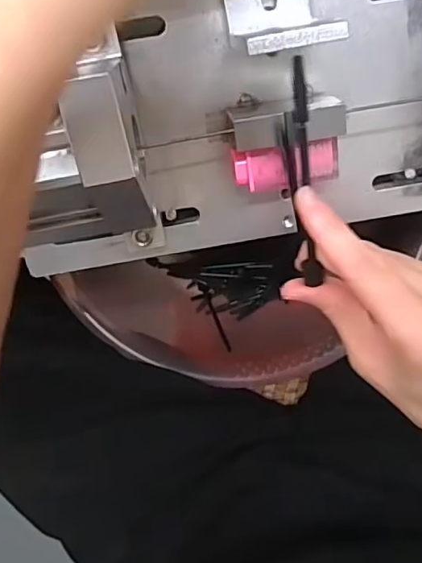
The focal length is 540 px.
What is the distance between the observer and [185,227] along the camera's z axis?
0.280 meters

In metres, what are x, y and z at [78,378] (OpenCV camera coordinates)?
(-0.125, 0.092, 0.518)

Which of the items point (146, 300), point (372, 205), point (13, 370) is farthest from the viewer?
point (146, 300)

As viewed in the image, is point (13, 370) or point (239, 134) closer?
point (239, 134)

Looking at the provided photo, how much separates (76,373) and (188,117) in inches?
12.93

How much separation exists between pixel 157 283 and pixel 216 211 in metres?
0.548

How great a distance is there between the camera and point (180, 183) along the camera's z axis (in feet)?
0.886

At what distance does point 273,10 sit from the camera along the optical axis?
233mm

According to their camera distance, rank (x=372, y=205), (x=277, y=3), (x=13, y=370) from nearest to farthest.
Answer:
(x=277, y=3), (x=372, y=205), (x=13, y=370)

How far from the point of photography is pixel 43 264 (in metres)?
0.291

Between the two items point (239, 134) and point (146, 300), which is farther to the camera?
point (146, 300)

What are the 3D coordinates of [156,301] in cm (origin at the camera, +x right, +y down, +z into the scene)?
(-8.2, 3.1, 82.6)

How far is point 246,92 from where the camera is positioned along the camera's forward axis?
25.6cm

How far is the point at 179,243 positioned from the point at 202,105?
69 millimetres

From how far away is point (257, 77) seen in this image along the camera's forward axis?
254 millimetres

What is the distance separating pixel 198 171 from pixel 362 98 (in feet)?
0.287

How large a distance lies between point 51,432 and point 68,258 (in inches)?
10.04

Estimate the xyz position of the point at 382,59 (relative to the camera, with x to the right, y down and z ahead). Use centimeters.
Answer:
(8.1, -10.5, 25.0)

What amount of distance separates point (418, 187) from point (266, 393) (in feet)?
1.030

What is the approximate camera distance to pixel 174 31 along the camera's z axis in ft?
0.790

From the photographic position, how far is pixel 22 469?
0.469 meters

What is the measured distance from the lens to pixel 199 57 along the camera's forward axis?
247 mm

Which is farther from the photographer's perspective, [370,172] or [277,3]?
[370,172]
